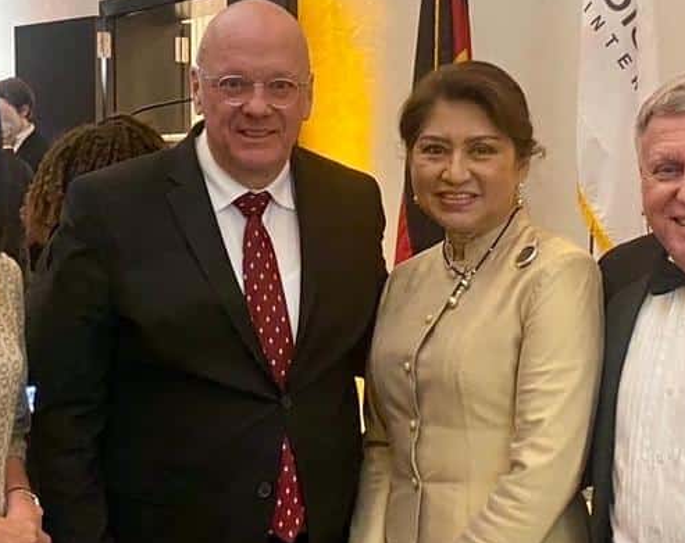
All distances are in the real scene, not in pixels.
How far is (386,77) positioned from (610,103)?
82.1 inches

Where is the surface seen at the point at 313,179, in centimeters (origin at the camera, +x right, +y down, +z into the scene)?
(-5, -15, 203)

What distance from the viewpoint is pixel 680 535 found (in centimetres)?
165

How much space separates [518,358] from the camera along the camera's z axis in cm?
180

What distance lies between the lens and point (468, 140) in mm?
1859

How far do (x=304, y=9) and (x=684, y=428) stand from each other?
474 centimetres

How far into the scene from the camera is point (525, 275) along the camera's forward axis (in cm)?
183

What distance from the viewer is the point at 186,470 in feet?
6.13

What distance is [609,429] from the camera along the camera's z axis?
176 cm

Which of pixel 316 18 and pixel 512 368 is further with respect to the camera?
pixel 316 18

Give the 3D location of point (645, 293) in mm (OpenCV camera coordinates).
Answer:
(436, 32, 1781)

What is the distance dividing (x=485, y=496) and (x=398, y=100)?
382 cm

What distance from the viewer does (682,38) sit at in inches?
156

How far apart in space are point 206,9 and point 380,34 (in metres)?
2.38

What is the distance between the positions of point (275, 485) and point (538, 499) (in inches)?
15.8

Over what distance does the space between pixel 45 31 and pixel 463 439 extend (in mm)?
7222

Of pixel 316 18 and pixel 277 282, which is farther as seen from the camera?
pixel 316 18

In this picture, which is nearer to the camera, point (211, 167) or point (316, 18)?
point (211, 167)

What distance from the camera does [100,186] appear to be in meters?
1.91

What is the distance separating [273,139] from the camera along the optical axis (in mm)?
1924

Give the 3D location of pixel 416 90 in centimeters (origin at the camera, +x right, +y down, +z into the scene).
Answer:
(11, -28, 193)
